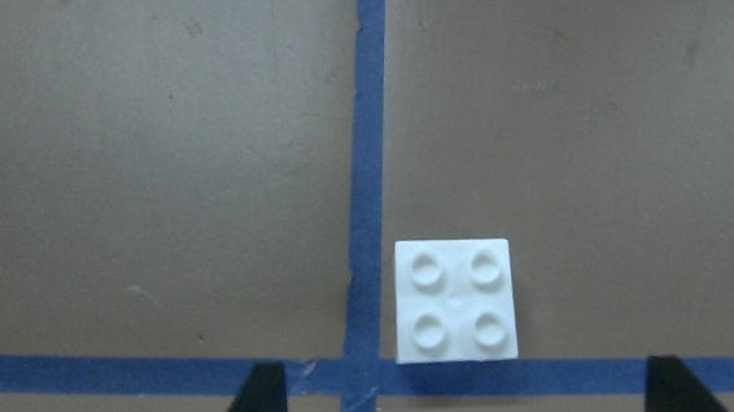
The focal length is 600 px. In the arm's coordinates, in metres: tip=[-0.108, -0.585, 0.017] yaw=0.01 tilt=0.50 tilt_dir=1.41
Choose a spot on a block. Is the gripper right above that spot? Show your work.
Block: pixel (454, 283)
Where the gripper would land: (454, 378)
Error right in the image ≈ -0.002 m
Error up in the image ≈ 0.024 m
Image right, in the arm's axes = (cos(yaw), sin(yaw)) = (cos(0.01), sin(0.01)) = (1.000, 0.010)
Image up, in the arm's axes = (-sin(yaw), cos(yaw)) = (-0.010, 1.000)
Move = error right × image right + error up × image up = -0.002 × (1.000, 0.010) + 0.024 × (-0.010, 1.000) = (-0.002, 0.024) m
New position = tip + move = (-0.108, -0.585) + (-0.002, 0.024) = (-0.110, -0.561) m
Length of the move = √((-0.002)² + 0.024²) = 0.024 m
Lined up (within 0.02 m)? 0.024 ≥ 0.02, so no
